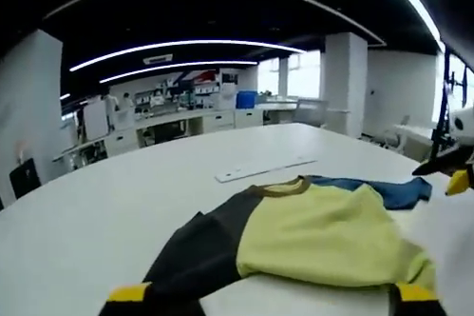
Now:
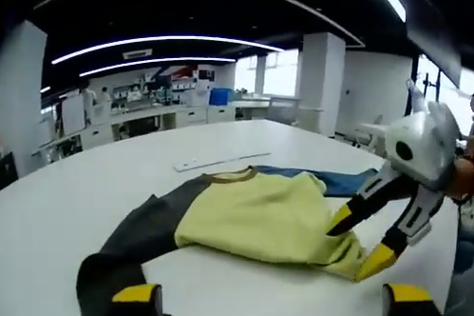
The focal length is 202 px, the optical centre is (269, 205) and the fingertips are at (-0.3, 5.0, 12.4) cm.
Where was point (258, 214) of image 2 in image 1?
[322, 233]
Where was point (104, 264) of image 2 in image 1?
[153, 299]
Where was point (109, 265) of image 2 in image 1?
[160, 300]
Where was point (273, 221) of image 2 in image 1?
[339, 240]
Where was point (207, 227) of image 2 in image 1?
[270, 251]
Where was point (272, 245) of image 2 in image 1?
[343, 268]
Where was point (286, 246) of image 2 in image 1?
[359, 270]
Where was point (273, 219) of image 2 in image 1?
[339, 238]
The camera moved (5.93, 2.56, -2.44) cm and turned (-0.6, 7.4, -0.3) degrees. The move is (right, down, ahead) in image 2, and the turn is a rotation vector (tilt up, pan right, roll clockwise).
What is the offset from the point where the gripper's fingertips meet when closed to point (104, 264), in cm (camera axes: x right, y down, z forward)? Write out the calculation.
Same point in image 1: (153, 299)
Lens distortion: noticeable, but triangulation still works here
Without the rotation = (153, 299) rotated by (0.6, -7.4, 0.3) degrees = (115, 304)
Parallax in y = 304 - 264 = 40 px
Pixels from centre = 304 - 205 = 99 px
Depth = (focal length * move down - pixels from centre * move ahead) / parallax = (202 * 2.56 - 99 * (-2.44)) / 40 = (517.12 - (-241.56)) / 40 = 758.68 / 40 = 19.0 cm
Right of the camera: about -21.5 cm
Down from the camera: about 7.7 cm
Offset = (right, down, depth) - fingertips = (-21.5, 7.7, 19.0) - (-0.3, 5.0, 12.4) = (-21.2, 2.7, 6.6) cm
Between the fingers? no
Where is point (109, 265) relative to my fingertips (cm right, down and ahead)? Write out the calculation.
Same point in image 1: (160, 300)
Lens distortion: noticeable, but triangulation still works here
Without the rotation = (160, 300) rotated by (0.6, -7.4, 0.3) degrees = (124, 305)
Parallax in y = 305 - 265 = 40 px
Pixels from centre = 305 - 205 = 100 px
Depth = (focal length * move down - pixels from centre * move ahead) / parallax = (202 * 2.56 - 100 * (-2.44)) / 40 = (517.12 - (-244)) / 40 = 761.12 / 40 = 19.0 cm
Right of the camera: about -20.5 cm
Down from the camera: about 7.7 cm
Offset = (right, down, depth) - fingertips = (-20.5, 7.7, 19.0) - (-0.3, 5.0, 12.4) = (-20.2, 2.7, 6.6) cm
Between the fingers? no
